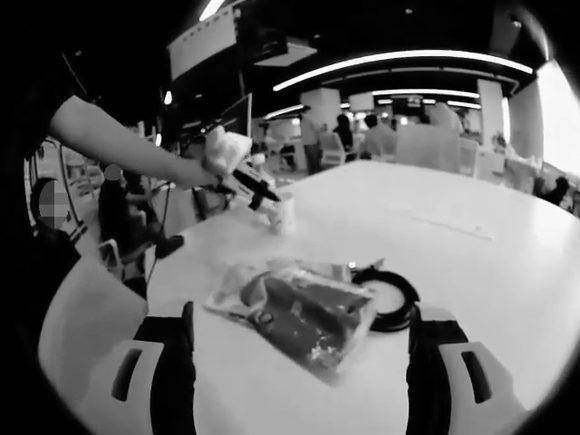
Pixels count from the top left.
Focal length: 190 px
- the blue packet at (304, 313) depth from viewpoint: 203 millimetres
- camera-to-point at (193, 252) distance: 419 millimetres
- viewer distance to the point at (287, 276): 254 millimetres
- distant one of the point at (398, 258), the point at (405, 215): The point at (405, 215)
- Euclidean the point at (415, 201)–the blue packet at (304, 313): 467 millimetres
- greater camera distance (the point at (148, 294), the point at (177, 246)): The point at (177, 246)
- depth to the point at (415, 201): 486 millimetres
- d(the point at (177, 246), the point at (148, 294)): 179 millimetres
